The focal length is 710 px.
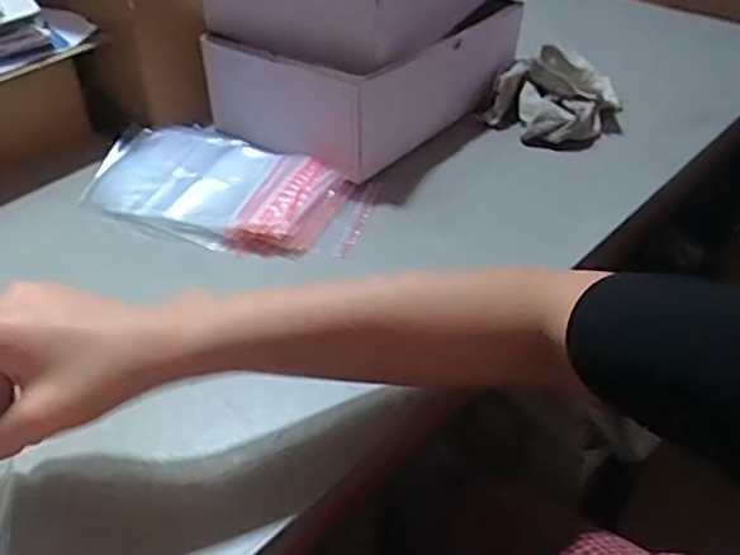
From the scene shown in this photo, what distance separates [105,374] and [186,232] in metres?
0.269

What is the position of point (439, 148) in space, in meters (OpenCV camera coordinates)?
(0.072, -0.134, 0.741)

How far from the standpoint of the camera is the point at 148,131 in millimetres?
688

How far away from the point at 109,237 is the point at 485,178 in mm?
375

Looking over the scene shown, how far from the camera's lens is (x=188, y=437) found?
1.470ft

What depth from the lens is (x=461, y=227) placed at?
2.403 ft

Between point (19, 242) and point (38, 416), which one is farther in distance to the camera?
point (19, 242)

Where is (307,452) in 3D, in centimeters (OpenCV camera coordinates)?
(-4.0, 11.3, 45.9)

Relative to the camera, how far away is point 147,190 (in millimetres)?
652

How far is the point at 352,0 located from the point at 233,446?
375mm

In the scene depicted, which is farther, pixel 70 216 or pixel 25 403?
pixel 70 216

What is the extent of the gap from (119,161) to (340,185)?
0.211m

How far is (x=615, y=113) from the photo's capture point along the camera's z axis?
782mm

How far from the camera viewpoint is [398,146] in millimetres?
1003

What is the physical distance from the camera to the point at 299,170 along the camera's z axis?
0.653 metres

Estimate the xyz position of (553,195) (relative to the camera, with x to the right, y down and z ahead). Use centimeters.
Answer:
(19.1, -8.5, 74.5)

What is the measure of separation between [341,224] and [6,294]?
0.316 metres

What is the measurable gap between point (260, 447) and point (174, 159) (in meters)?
0.340

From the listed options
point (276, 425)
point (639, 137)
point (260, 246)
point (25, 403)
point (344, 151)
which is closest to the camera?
point (25, 403)

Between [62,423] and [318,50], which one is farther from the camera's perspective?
[318,50]

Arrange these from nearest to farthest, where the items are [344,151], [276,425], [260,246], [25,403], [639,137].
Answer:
[25,403] < [276,425] < [260,246] < [344,151] < [639,137]

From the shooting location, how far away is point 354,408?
0.467 m

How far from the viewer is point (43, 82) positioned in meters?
0.666
